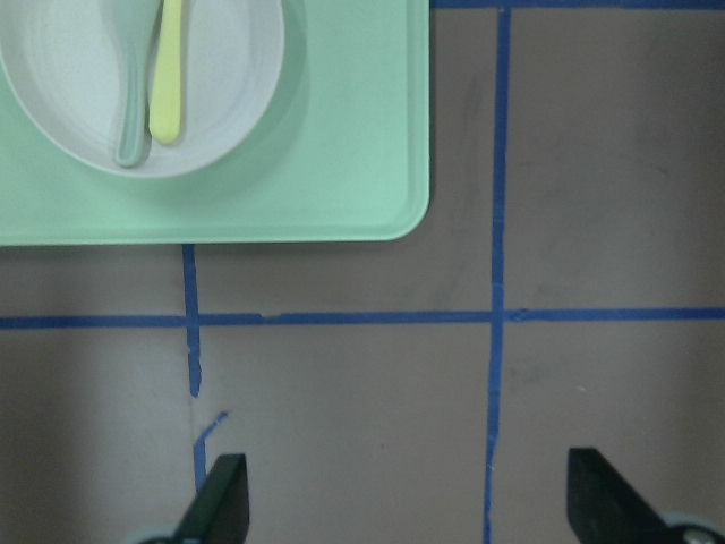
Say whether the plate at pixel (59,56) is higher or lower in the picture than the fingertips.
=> higher
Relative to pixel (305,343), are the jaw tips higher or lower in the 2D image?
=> lower
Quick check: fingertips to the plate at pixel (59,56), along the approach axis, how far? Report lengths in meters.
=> 0.245 m
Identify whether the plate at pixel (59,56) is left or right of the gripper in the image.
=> left
